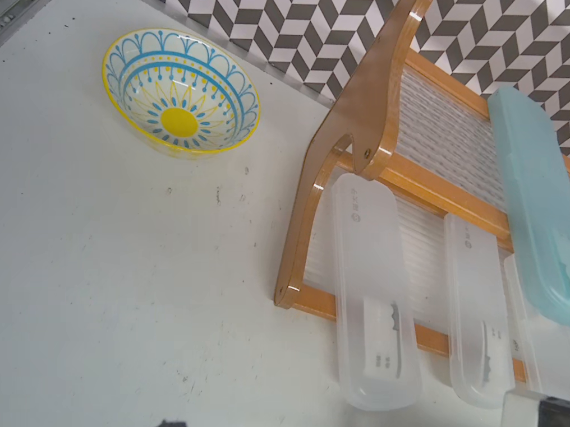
- What's the distance between the spot at (x=231, y=311) and the spot at (x=522, y=283)?
(1) 6 cm
(2) 12 cm
(3) 3 cm
(4) 23 cm
- 4
- From where this photo was taken, how far away is the spot at (x=231, y=311)?
(1) 20 cm
(2) 33 cm
(3) 55 cm
(4) 12 cm
- 2
- Find the distance between the spot at (x=323, y=370) and the camera.
(1) 133 cm
(2) 67 cm
(3) 33 cm
(4) 266 cm
- 3
- Guess how far the spot at (x=84, y=104) is from the lens.
(1) 5 cm
(2) 10 cm
(3) 19 cm
(4) 37 cm
- 4
- what depth is the spot at (x=418, y=9) at
(1) 6 cm
(2) 13 cm
(3) 26 cm
(4) 53 cm
- 3
- What is the distance between the camera and the spot at (x=522, y=283)?
(1) 14 cm
(2) 8 cm
(3) 24 cm
- 3
- What's the as-the-crow-flies distance from the spot at (x=84, y=104) to the spot at (x=315, y=101)?
(1) 40 cm
(2) 27 cm
(3) 59 cm
- 2
